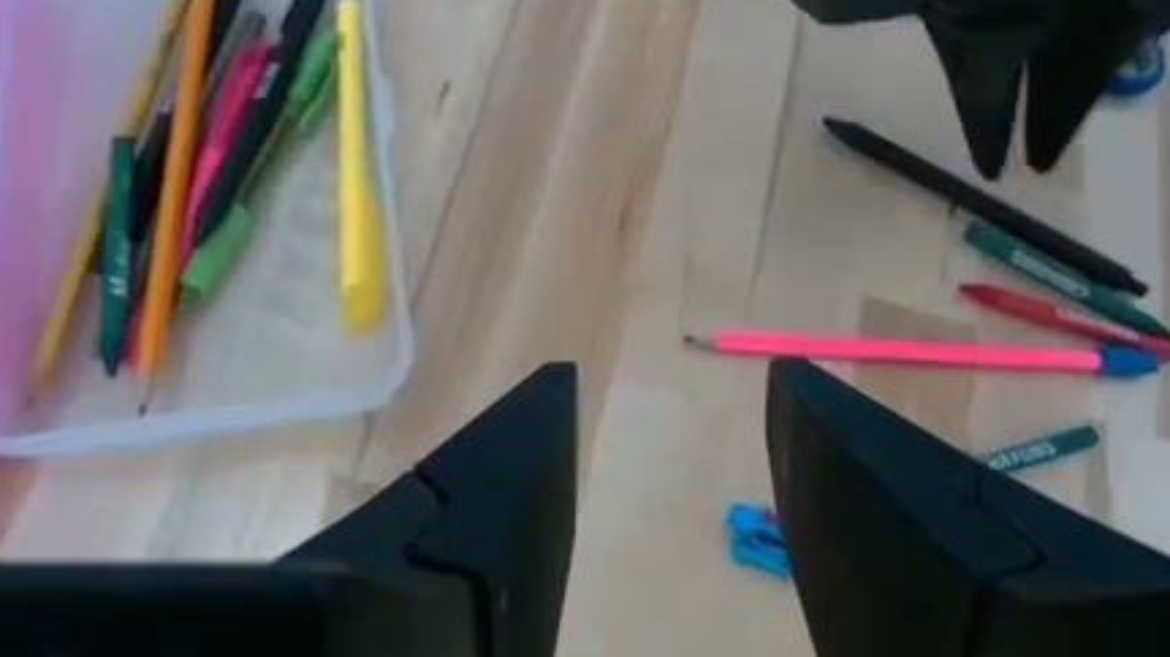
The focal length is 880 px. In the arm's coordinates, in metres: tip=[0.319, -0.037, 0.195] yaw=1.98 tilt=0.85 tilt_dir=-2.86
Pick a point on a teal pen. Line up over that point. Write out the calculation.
Teal pen: at (986, 240)
Going straight down, the gripper lands at: (548, 601)
Offset right in the image ≈ 0.173 m
Offset up in the image ≈ 0.135 m
Image right, in the arm's axes = (cos(yaw), sin(yaw)) = (cos(1.98), sin(1.98)) = (-0.398, 0.917)
Image up, in the arm's axes = (-sin(yaw), cos(yaw)) = (-0.917, -0.398)
Move = offset right × image right + offset up × image up = 0.173 × (-0.398, 0.917) + 0.135 × (-0.917, -0.398) = (-0.193, 0.105) m
Goal = tip + move = (0.319, -0.037) + (-0.193, 0.105) = (0.126, 0.068) m
Length of the move = √((-0.193)² + 0.105²) = 0.220 m
Lined up already (within 0.02 m)? 0.220 ≥ 0.02, so no
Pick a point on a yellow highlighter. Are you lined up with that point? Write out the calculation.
Yellow highlighter: at (359, 199)
Going straight down, the gripper lands at: (548, 601)
Offset right in the image ≈ -0.074 m
Offset up in the image ≈ 0.134 m
Image right, in the arm's axes = (cos(yaw), sin(yaw)) = (cos(1.98), sin(1.98)) = (-0.398, 0.917)
Image up, in the arm's axes = (-sin(yaw), cos(yaw)) = (-0.917, -0.398)
Move = offset right × image right + offset up × image up = -0.074 × (-0.398, 0.917) + 0.134 × (-0.917, -0.398) = (-0.093, -0.121) m
Goal = tip + move = (0.319, -0.037) + (-0.093, -0.121) = (0.226, -0.158) m
Length of the move = √((-0.093)² + (-0.121)²) = 0.153 m
Lined up (within 0.02 m)? 0.153 ≥ 0.02, so no
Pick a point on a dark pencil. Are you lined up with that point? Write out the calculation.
Dark pencil: at (853, 134)
Going straight down, the gripper lands at: (548, 601)
Offset right in the image ≈ 0.123 m
Offset up in the image ≈ 0.182 m
Image right, in the arm's axes = (cos(yaw), sin(yaw)) = (cos(1.98), sin(1.98)) = (-0.398, 0.917)
Image up, in the arm's axes = (-sin(yaw), cos(yaw)) = (-0.917, -0.398)
Move = offset right × image right + offset up × image up = 0.123 × (-0.398, 0.917) + 0.182 × (-0.917, -0.398) = (-0.216, 0.040) m
Goal = tip + move = (0.319, -0.037) + (-0.216, 0.040) = (0.103, 0.003) m
Length of the move = √((-0.216)² + 0.040²) = 0.220 m
Lined up (within 0.02 m)? 0.220 ≥ 0.02, so no
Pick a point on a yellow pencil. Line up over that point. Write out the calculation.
Yellow pencil: at (44, 359)
Going straight down, the gripper lands at: (548, 601)
Offset right in the image ≈ -0.168 m
Offset up in the image ≈ 0.070 m
Image right, in the arm's axes = (cos(yaw), sin(yaw)) = (cos(1.98), sin(1.98)) = (-0.398, 0.917)
Image up, in the arm's axes = (-sin(yaw), cos(yaw)) = (-0.917, -0.398)
Move = offset right × image right + offset up × image up = -0.168 × (-0.398, 0.917) + 0.070 × (-0.917, -0.398) = (0.003, -0.182) m
Goal = tip + move = (0.319, -0.037) + (0.003, -0.182) = (0.322, -0.219) m
Length of the move = √(0.003² + (-0.182)²) = 0.182 m
Lined up already (within 0.02 m)? 0.182 ≥ 0.02, so no
